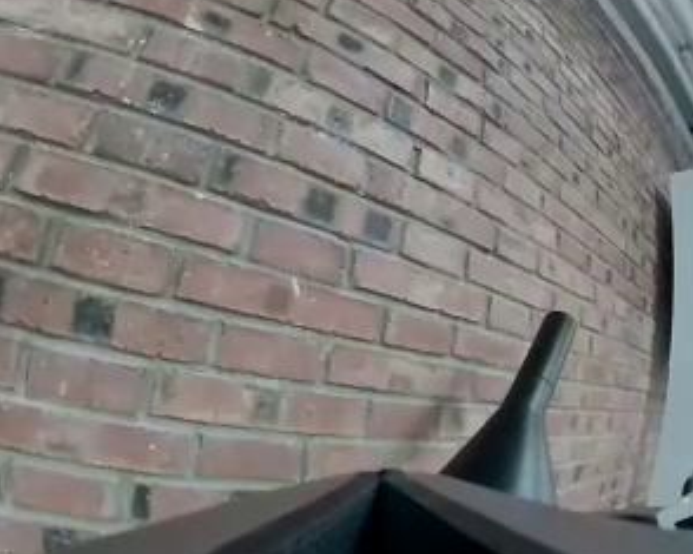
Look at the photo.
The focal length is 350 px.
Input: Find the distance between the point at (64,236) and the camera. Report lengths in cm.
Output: 28.7 centimeters or so.
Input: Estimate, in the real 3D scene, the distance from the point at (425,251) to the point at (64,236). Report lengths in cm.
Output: It comes to 41.1 centimeters.
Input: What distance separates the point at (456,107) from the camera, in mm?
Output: I'd say 525 millimeters.
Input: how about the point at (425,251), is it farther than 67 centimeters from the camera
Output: No
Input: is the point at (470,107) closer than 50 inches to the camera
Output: Yes
